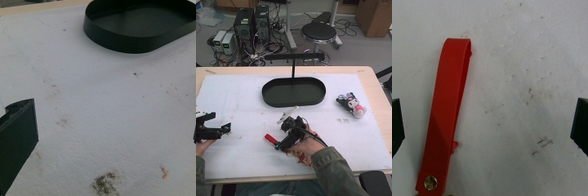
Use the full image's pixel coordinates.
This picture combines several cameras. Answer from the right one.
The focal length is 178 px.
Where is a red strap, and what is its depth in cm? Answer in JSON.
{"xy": [447, 110], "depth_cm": 11.3}
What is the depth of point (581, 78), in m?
0.123
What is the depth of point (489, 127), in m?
0.119
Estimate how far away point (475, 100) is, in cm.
12.5
